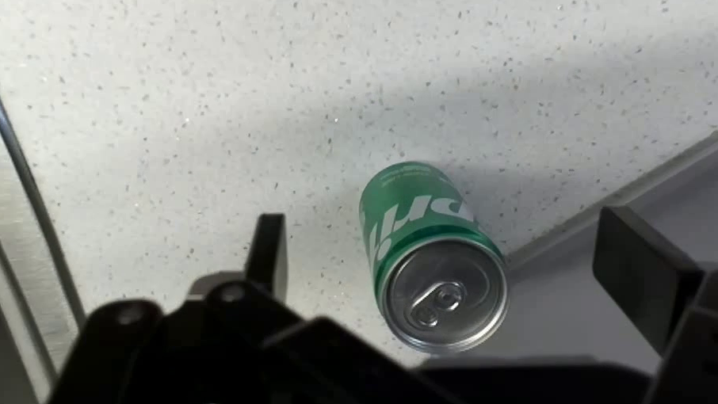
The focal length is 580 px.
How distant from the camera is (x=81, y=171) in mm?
322

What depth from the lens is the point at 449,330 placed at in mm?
263

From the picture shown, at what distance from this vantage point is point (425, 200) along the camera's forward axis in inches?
10.90

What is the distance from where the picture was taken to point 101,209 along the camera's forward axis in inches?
13.04

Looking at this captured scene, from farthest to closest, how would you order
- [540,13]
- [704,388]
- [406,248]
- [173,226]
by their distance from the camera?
[173,226] → [540,13] → [406,248] → [704,388]

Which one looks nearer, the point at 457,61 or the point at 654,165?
the point at 457,61

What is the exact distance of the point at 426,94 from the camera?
1.051 ft

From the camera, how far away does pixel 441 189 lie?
0.293 m

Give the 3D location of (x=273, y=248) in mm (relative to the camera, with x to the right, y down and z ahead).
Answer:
(-20, 11, 136)

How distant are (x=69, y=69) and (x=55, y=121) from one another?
0.031 m

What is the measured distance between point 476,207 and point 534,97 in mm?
71

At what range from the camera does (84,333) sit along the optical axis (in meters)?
0.103

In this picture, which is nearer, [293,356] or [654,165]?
[293,356]

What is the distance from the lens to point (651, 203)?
35.2 cm

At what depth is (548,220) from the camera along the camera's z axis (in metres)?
0.352

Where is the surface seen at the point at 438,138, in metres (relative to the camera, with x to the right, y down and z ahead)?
(0.045, -0.036, 0.330)

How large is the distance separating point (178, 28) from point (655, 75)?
0.260 m

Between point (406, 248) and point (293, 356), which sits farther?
point (406, 248)

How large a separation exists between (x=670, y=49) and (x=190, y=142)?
26.8cm

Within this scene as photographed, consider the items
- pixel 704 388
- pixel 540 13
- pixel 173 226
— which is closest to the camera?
pixel 704 388

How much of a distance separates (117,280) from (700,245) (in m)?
0.354

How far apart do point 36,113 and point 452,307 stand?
24.2cm

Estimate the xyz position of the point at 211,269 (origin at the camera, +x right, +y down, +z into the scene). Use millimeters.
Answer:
(-89, 41, 349)
